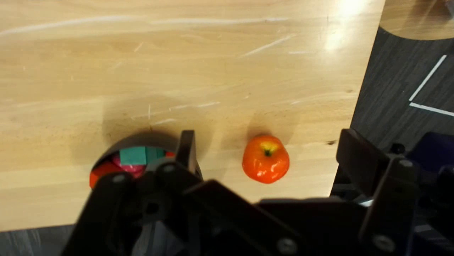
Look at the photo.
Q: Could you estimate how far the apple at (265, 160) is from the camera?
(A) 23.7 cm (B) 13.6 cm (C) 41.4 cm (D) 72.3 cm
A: (C) 41.4 cm
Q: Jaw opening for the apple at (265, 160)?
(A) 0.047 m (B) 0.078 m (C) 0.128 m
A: (B) 0.078 m
